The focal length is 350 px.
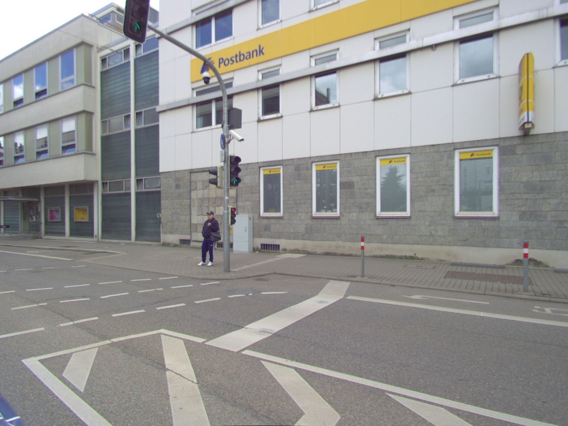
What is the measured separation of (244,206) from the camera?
14.3m

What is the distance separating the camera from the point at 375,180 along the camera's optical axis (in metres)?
11.6

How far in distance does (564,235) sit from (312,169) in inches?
287

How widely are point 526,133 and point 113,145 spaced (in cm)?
1973

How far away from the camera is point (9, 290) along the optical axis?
7.33 metres

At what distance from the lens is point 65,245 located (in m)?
19.7

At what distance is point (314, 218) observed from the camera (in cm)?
1269

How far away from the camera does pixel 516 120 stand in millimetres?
9739

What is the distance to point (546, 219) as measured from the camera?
9452mm

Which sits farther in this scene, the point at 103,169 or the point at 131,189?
the point at 103,169

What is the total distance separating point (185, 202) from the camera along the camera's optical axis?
52.6 feet

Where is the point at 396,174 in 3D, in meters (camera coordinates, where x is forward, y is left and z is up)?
(11.45, -3.56, 1.19)

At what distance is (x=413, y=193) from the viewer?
1106 cm

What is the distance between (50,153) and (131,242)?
369 inches

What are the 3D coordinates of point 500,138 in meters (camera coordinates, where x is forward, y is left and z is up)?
(9.92, -5.86, 1.97)

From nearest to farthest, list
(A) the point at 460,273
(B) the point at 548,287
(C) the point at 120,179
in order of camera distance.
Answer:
(B) the point at 548,287 < (A) the point at 460,273 < (C) the point at 120,179

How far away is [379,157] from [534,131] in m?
3.99

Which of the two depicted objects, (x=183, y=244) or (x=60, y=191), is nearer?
(x=183, y=244)

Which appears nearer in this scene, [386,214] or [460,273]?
[460,273]

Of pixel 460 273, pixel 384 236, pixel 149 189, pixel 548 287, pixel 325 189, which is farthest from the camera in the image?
pixel 149 189

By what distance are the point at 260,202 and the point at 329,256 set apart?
346 cm

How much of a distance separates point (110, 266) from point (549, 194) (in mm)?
12753

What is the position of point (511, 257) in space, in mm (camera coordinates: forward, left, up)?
(9838, -6080, -1154)
